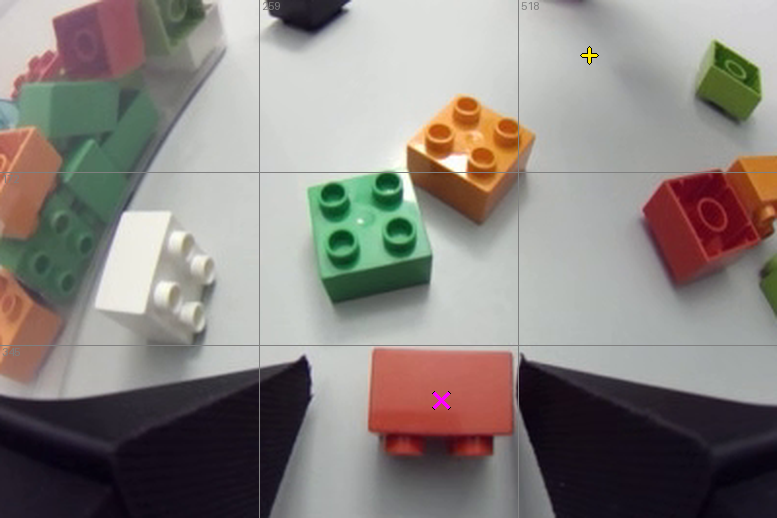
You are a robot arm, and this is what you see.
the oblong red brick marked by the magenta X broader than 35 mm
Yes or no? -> No.
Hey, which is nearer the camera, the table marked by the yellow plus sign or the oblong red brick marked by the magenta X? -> The oblong red brick.
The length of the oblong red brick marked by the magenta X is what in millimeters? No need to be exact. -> About 31 mm.
